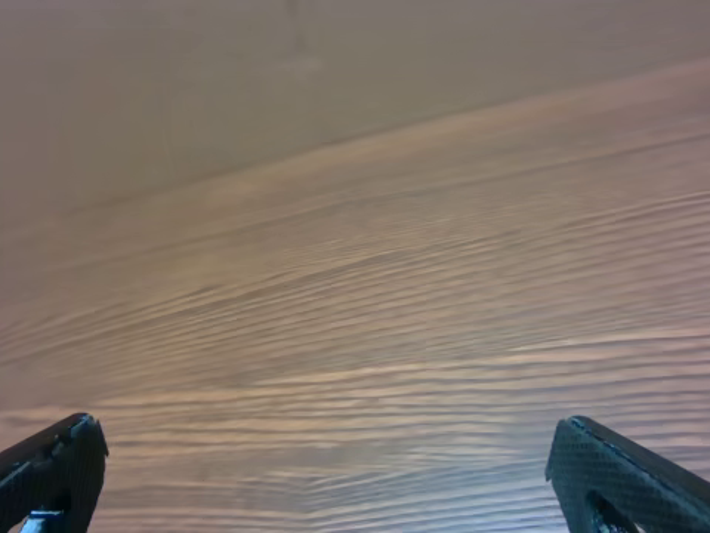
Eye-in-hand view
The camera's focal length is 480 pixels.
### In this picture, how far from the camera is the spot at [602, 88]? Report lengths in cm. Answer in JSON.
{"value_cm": 53.8}

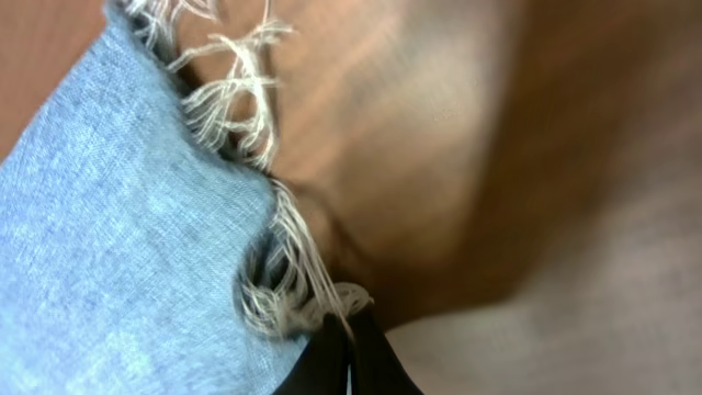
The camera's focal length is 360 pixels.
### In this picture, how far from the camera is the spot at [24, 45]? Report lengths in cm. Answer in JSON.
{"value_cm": 9.7}

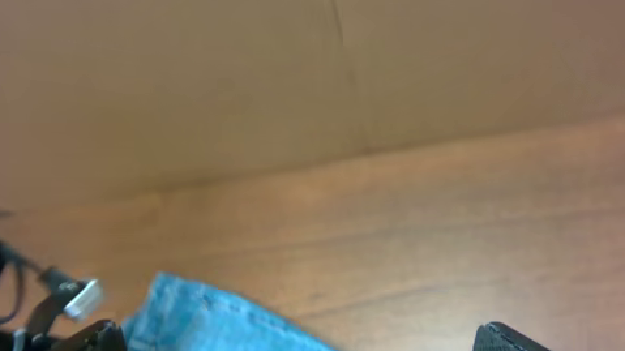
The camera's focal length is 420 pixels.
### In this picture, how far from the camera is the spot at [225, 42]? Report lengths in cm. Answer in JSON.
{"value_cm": 57.0}

